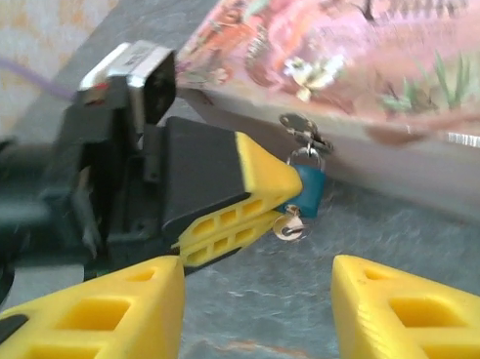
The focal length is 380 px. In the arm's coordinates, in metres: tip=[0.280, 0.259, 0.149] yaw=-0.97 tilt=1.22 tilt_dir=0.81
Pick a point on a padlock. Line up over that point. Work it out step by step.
Padlock: at (309, 186)
Going straight down, the gripper lands at: (333, 322)
Offset right in the image ~ -0.011 m
Offset up in the image ~ 0.068 m
Image right, in the arm's axes = (cos(yaw), sin(yaw)) = (cos(-0.97), sin(-0.97)) = (0.565, -0.825)
Image up, in the arm's axes = (-sin(yaw), cos(yaw)) = (0.825, 0.565)
Move = offset right * image right + offset up * image up = -0.011 * (0.565, -0.825) + 0.068 * (0.825, 0.565) = (0.050, 0.047) m
Target = tip + move = (0.280, 0.259) + (0.050, 0.047) = (0.330, 0.306) m
Distance to move = sqrt(0.050**2 + 0.047**2) = 0.069 m
Lined up already (within 0.02 m)? 0.069 >= 0.02, so no
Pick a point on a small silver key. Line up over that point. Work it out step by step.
Small silver key: at (288, 225)
Going straight down, the gripper lands at: (333, 322)
Offset right in the image ~ -0.025 m
Offset up in the image ~ 0.052 m
Image right, in the arm's axes = (cos(yaw), sin(yaw)) = (cos(-0.97), sin(-0.97)) = (0.565, -0.825)
Image up, in the arm's axes = (-sin(yaw), cos(yaw)) = (0.825, 0.565)
Move = offset right * image right + offset up * image up = -0.025 * (0.565, -0.825) + 0.052 * (0.825, 0.565) = (0.029, 0.050) m
Target = tip + move = (0.280, 0.259) + (0.029, 0.050) = (0.309, 0.309) m
Distance to move = sqrt(0.029**2 + 0.050**2) = 0.058 m
Lined up already (within 0.02 m)? 0.058 >= 0.02, so no
